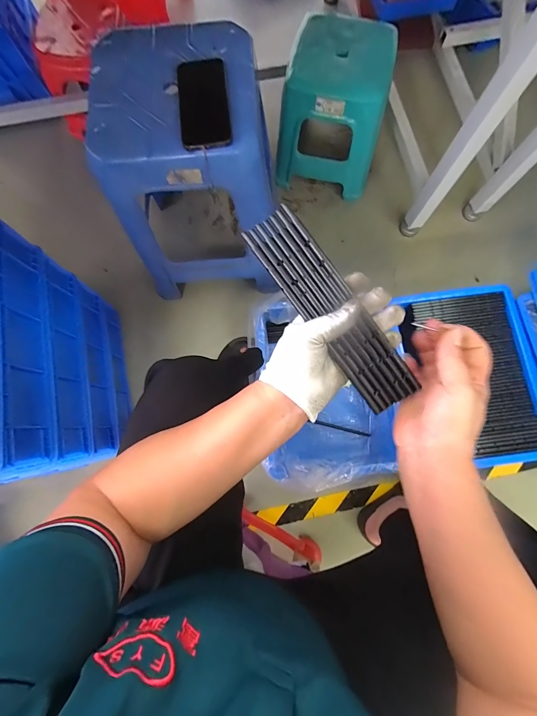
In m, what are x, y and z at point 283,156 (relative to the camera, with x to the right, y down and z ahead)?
(0.042, -0.555, 0.850)

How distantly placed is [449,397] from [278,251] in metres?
0.20

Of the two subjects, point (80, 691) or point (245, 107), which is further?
point (245, 107)

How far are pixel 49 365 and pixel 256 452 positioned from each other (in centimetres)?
44.7

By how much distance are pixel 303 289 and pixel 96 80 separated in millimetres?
523

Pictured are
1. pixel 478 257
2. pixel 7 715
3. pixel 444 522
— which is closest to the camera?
pixel 7 715

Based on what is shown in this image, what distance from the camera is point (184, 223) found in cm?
93.2

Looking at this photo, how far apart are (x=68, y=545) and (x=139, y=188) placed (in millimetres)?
514

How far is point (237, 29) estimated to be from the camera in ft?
1.68

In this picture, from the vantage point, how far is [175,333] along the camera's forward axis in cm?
89.2

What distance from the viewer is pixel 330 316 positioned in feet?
0.95

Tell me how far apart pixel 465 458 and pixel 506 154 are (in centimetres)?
90.2

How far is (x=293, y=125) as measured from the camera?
75.7cm

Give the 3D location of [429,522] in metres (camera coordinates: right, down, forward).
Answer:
(0.143, 0.146, 0.275)

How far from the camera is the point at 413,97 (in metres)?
1.08

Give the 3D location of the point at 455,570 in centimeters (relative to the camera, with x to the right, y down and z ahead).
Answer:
(16.0, 18.2, 26.4)

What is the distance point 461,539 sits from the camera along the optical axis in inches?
10.10

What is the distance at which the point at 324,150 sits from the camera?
96.7cm

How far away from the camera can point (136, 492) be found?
28.2 cm

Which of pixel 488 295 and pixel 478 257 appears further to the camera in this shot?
pixel 478 257

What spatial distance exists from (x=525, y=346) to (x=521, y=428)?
0.631ft

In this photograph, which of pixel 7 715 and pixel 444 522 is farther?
pixel 444 522

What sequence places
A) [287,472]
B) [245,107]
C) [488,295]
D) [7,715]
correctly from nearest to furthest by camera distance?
[7,715] → [245,107] → [287,472] → [488,295]
